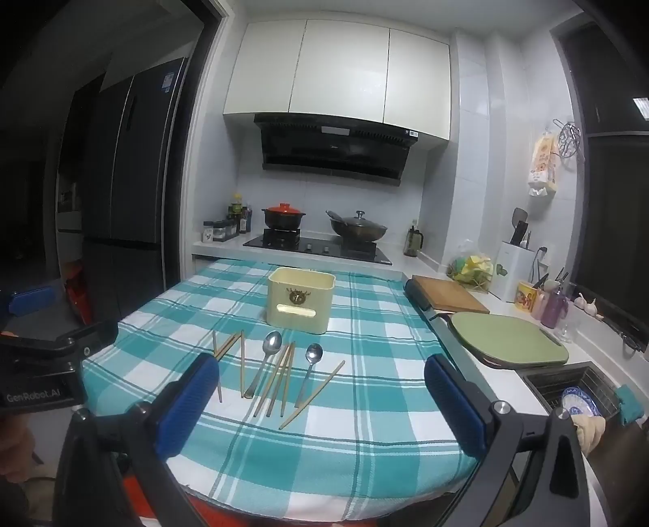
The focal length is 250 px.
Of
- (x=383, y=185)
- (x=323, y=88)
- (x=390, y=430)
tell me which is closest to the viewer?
(x=390, y=430)

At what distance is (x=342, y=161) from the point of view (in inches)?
53.51

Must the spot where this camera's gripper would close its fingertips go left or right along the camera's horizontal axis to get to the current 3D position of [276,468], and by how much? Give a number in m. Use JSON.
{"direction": "left", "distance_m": 0.058}

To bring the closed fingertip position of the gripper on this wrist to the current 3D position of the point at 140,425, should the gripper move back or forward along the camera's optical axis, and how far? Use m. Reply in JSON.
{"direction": "back", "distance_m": 0.074}

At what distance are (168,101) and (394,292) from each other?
142.4 centimetres

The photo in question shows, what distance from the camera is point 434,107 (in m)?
1.01

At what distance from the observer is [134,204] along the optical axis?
3.299 feet

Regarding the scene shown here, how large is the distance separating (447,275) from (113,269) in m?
1.88

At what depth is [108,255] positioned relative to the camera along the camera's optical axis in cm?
110.3

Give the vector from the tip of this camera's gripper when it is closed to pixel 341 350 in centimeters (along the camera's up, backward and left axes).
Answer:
(-12.4, -43.0, -4.8)

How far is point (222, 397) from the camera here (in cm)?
36.3

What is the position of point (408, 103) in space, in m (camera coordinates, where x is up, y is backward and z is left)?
(0.934, -1.016, -0.464)

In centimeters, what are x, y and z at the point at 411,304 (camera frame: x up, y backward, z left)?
(-8.9, -88.1, -33.9)

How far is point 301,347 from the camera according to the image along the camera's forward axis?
551mm

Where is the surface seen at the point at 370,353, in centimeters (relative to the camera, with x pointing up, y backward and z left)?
(-17.0, -55.6, -11.6)

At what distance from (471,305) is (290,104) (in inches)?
49.00

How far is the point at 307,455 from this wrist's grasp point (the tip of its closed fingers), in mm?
255

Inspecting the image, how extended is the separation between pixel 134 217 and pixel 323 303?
1158mm

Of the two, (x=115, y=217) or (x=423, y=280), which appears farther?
(x=115, y=217)

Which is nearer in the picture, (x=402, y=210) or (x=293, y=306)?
(x=293, y=306)

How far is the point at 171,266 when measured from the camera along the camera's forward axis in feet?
3.54

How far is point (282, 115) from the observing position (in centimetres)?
108.9

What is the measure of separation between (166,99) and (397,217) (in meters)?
1.57

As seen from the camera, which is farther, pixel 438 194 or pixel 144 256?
pixel 438 194

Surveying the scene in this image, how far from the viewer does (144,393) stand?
31.3cm

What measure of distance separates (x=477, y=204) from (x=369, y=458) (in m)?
1.23

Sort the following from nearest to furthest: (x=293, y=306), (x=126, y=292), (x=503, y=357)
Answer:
(x=503, y=357) < (x=293, y=306) < (x=126, y=292)
